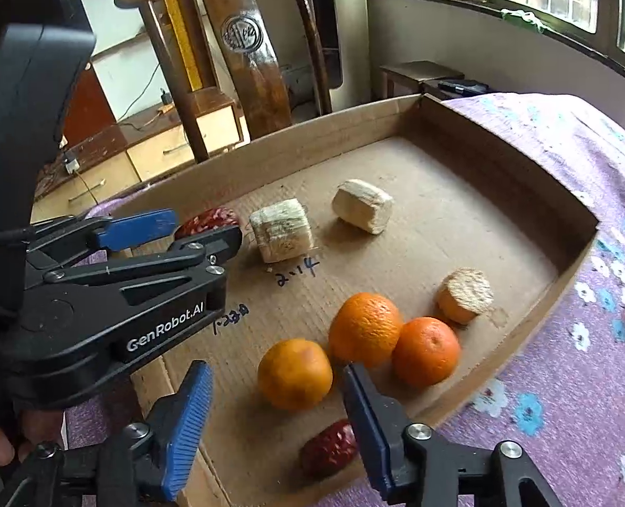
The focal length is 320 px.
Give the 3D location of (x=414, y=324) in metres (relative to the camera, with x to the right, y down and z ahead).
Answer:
(0.048, 0.032, 0.142)

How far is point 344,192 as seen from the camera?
197 millimetres

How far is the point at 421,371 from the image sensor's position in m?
0.130

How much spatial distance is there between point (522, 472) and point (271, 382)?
102 millimetres

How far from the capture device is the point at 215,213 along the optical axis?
0.623 feet

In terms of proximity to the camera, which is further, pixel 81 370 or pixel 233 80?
pixel 233 80

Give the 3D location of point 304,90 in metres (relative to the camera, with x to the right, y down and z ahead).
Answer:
(-0.025, -1.102, 1.984)

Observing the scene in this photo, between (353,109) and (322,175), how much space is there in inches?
2.64

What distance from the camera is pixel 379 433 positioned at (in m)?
0.076

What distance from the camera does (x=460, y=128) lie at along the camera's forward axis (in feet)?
0.829

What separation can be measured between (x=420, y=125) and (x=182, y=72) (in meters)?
1.825

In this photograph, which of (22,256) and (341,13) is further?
(341,13)

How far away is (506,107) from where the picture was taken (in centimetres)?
35.5

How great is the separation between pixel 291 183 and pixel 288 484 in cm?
20.1

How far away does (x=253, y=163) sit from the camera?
0.231m

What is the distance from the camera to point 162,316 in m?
0.085

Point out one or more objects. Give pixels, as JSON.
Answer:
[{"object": "cloth", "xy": [595, 448]}]

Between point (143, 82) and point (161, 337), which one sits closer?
point (161, 337)
